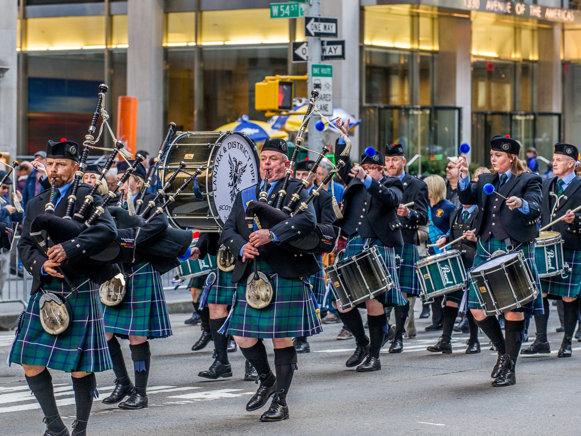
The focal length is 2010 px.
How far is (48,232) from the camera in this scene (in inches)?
421

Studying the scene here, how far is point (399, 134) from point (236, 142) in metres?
32.9

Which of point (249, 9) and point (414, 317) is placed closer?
point (414, 317)

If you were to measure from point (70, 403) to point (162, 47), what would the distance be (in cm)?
3472

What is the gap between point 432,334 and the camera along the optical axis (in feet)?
72.6

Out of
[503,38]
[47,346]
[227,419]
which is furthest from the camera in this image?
[503,38]

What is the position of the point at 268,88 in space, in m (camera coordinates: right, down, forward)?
(-0.31, -1.87, 29.20)

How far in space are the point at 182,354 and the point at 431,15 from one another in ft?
108

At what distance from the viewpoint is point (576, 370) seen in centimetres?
1680

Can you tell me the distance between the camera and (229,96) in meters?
47.3

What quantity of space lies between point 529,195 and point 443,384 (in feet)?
5.25

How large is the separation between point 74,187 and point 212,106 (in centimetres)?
3673

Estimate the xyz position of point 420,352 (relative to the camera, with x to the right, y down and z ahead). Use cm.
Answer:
(125, 129, 1926)

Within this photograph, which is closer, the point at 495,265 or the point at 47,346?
the point at 47,346

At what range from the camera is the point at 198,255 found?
16683 millimetres

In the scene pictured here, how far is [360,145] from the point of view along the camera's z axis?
1850 inches

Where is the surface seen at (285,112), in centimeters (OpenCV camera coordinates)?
(-8, -158, 3022)

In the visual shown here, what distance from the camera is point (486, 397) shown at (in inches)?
565

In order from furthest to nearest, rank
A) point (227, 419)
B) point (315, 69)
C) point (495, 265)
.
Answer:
point (315, 69), point (495, 265), point (227, 419)

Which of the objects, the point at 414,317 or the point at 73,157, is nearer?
the point at 73,157

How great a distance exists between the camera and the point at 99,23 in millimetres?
49563

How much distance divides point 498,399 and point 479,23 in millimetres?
40157

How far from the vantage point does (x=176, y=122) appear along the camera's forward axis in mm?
48732
